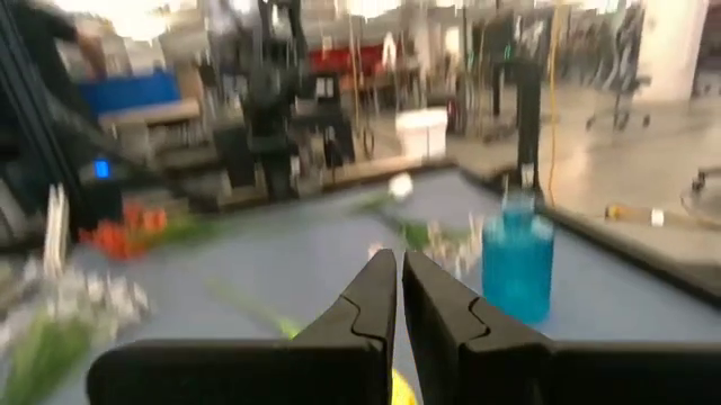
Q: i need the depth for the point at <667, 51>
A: About 3.618 m
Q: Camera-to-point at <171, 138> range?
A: About 1.170 m
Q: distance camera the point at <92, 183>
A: About 0.651 m
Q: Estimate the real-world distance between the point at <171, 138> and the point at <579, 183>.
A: About 2.885 m
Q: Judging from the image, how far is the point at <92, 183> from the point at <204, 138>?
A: About 0.531 m
